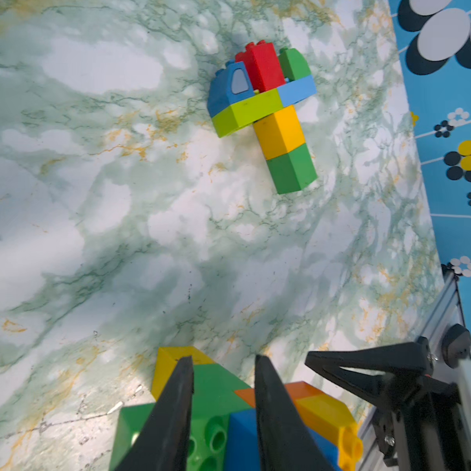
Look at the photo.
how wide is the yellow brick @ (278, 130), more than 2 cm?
Yes

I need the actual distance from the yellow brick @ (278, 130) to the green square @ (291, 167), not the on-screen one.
~3.7 cm

